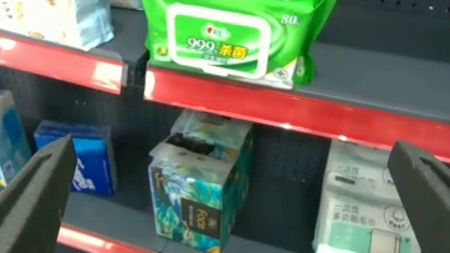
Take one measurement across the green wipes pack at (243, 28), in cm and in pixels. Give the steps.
Physical size ≈ 18.7 cm
Endpoints: (145, 19), (317, 36)
Apparent size = √((317 - 145)² + (36 - 19)²) = 173 px
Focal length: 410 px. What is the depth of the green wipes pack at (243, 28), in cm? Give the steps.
Depth = focal length · physical size / apparent size = 410 · 18.7 / 173 = 44.3 cm
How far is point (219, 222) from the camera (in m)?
0.691
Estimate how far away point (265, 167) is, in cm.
90.4
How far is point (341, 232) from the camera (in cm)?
71.1
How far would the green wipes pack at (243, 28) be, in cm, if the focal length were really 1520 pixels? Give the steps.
Depth = focal length · physical size / apparent size = 1520 · 18.7 / 173 = 164.3 cm
